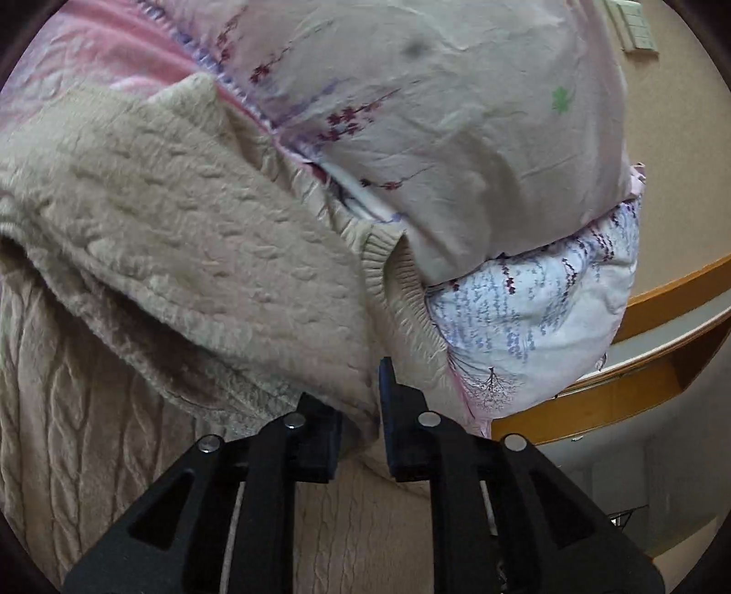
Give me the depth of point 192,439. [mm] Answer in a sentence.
It's roughly 78 mm from the lens.

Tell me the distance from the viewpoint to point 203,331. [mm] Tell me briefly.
About 69 mm.

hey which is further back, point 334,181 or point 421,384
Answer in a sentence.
Point 421,384 is farther.

